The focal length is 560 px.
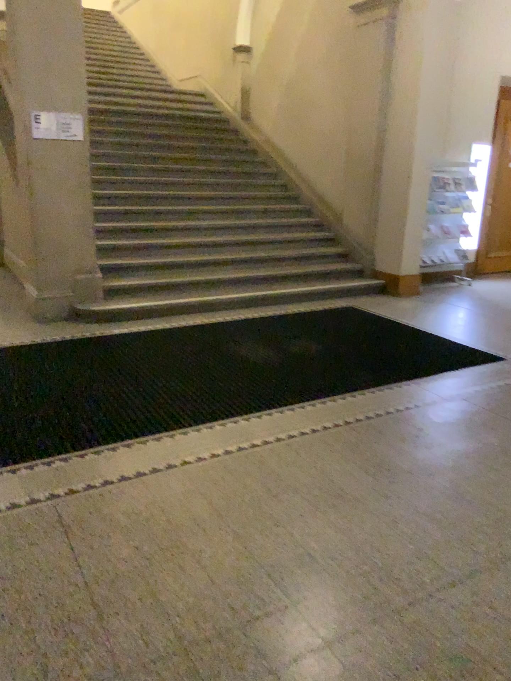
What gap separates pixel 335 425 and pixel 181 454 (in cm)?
94

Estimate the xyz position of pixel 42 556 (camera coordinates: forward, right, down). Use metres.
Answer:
(2.12, -0.80, 0.84)

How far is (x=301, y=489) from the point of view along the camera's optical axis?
2.62 m

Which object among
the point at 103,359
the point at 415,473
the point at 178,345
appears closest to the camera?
the point at 415,473

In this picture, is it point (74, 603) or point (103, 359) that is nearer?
point (74, 603)

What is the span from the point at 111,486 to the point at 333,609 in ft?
3.83

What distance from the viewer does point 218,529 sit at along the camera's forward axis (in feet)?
7.58

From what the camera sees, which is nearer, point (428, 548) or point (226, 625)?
point (226, 625)

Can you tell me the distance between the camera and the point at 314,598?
1.95 m

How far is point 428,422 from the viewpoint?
334 centimetres

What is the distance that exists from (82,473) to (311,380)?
1773 mm

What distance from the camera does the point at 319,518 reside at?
2.40m

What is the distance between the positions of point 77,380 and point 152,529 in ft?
5.71

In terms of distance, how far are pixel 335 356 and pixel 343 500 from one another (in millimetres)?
1969

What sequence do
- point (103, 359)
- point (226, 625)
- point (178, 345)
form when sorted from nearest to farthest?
point (226, 625), point (103, 359), point (178, 345)

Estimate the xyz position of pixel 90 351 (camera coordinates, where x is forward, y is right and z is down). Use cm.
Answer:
(437, -127, 14)

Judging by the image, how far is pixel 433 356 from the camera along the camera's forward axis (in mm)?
4469

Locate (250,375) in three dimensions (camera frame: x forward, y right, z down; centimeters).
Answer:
(401, -3, 30)

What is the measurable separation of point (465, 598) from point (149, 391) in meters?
2.28

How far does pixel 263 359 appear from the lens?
14.2ft

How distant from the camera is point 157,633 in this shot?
5.87 feet

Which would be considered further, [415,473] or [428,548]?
[415,473]

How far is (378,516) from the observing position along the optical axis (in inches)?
95.7
